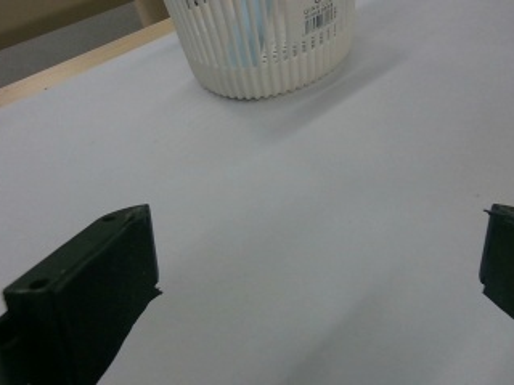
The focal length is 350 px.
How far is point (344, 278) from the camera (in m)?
0.177
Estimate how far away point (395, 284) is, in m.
0.173
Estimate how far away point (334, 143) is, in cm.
24.6
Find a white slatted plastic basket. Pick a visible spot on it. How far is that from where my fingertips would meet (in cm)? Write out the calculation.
Where the fingertips would meet: at (320, 215), depth ≈ 11.4 cm
White slatted plastic basket: at (261, 44), depth ≈ 24.3 cm
Forward = object depth − fingertip depth = 24.3 − 11.4 = 12.9 cm
Right of the fingertips ≈ -3.1 cm
Down from the fingertips ≈ -11.2 cm
Distance = √(forward² + right² + down²) = √(12.9² + (-3.1)² + (-11.2)²) = 17.4 cm
